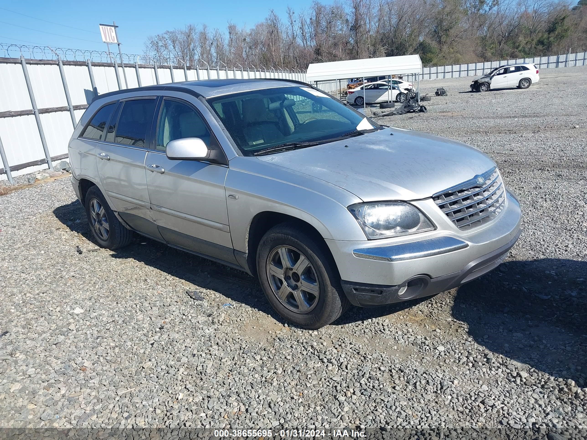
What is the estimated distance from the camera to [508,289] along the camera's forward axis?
3.86m

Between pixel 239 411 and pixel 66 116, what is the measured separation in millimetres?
12448

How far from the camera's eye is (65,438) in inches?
104

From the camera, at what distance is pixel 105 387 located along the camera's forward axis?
3072 millimetres

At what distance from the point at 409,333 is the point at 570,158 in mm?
7090

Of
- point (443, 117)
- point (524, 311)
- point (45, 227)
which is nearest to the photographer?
point (524, 311)

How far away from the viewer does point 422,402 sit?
2688 millimetres

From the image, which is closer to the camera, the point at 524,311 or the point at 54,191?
the point at 524,311

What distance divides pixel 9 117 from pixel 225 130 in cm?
944

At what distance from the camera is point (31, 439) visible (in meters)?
2.66

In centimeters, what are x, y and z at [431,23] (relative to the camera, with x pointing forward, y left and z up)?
(7644, -2329, 3303)

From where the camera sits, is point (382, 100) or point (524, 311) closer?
point (524, 311)

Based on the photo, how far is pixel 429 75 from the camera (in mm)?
61125

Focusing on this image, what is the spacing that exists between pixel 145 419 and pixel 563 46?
286 ft

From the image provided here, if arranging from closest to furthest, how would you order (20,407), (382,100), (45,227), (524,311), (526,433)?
1. (526,433)
2. (20,407)
3. (524,311)
4. (45,227)
5. (382,100)

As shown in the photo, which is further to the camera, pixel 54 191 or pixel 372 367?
pixel 54 191

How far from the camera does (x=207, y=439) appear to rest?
8.39 ft

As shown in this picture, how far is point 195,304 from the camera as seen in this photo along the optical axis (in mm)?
4125

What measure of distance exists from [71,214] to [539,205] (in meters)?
7.04

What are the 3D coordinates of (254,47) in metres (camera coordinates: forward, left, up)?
(71.75, 6.14, 27.23)

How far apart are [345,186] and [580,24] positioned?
3757 inches

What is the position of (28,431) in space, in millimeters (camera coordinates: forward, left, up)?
(2727, 1591, -1270)

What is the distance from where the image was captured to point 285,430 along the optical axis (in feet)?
8.48
